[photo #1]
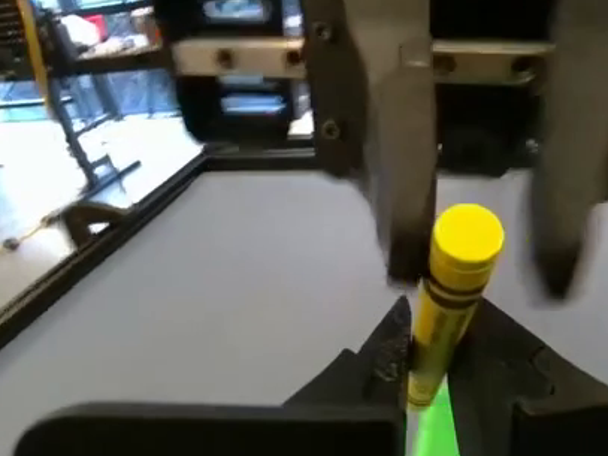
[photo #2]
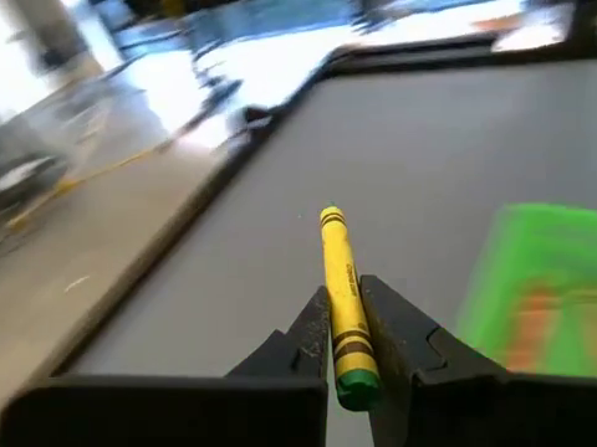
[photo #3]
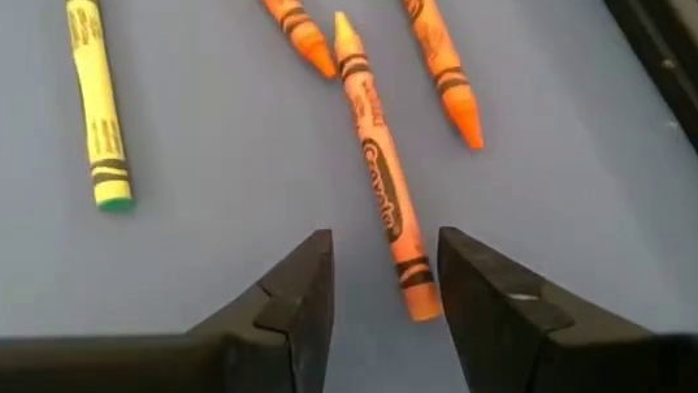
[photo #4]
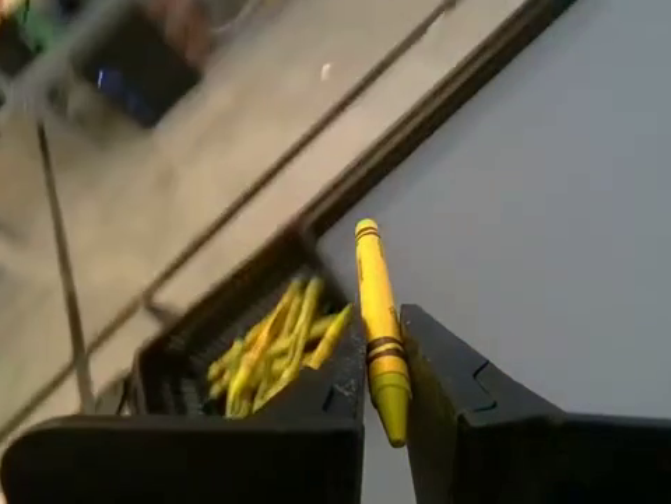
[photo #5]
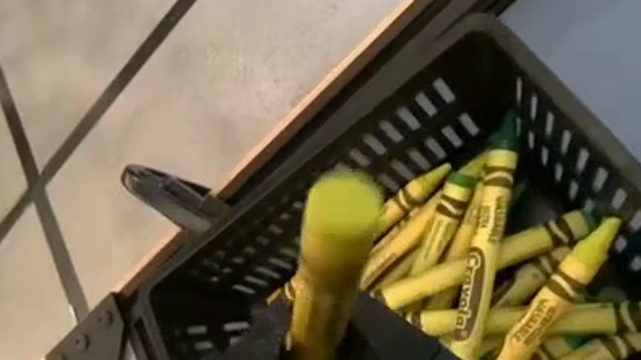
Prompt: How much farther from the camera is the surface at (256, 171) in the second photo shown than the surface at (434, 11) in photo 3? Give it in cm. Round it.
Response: 41 cm.

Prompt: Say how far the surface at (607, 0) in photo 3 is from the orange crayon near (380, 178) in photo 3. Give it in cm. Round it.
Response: Approximately 10 cm.

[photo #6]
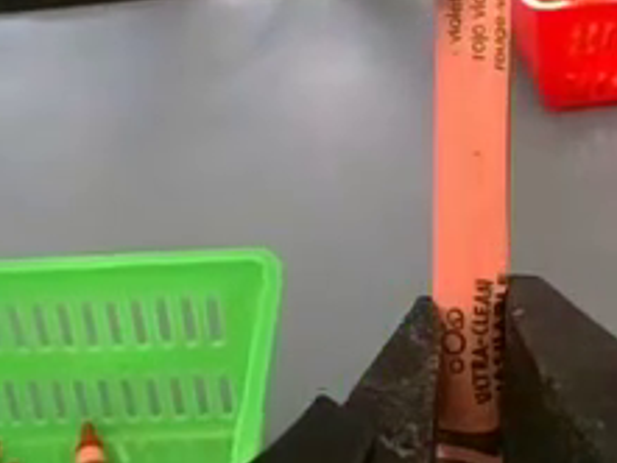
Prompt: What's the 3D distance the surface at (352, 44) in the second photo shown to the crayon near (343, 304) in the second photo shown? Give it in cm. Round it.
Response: Approximately 72 cm.

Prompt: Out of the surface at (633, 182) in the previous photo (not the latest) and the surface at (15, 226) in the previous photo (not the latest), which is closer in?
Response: The surface at (633, 182) in the previous photo (not the latest).

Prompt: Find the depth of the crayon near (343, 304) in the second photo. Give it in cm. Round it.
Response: Approximately 9 cm.

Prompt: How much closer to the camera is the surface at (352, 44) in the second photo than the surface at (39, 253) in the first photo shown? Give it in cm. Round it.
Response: 173 cm.

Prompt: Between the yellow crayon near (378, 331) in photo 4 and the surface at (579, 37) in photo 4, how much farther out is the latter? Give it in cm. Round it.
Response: Approximately 24 cm.

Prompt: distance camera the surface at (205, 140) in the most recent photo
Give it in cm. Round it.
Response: Approximately 41 cm.

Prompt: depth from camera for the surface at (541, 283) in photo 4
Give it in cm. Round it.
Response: Approximately 26 cm.

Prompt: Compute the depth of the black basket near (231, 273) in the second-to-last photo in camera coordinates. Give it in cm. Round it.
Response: Approximately 21 cm.

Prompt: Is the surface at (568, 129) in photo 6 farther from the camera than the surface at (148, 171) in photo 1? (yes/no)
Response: No.

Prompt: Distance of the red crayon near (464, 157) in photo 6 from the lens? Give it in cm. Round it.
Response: Approximately 9 cm.

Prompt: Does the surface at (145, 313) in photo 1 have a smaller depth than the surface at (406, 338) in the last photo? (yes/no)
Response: No.

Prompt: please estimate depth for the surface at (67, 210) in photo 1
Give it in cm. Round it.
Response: Approximately 53 cm.

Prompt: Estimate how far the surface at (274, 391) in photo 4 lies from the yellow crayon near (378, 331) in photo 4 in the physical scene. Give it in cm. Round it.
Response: Approximately 20 cm.

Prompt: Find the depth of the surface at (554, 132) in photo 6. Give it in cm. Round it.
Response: Approximately 38 cm.

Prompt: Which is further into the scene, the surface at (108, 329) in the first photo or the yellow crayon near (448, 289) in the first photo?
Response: The surface at (108, 329) in the first photo.

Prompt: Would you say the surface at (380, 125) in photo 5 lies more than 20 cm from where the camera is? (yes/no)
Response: No.

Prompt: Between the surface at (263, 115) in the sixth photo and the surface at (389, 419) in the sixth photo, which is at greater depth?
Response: The surface at (263, 115) in the sixth photo.

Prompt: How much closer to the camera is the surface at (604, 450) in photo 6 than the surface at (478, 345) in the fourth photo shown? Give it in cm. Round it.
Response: 20 cm.

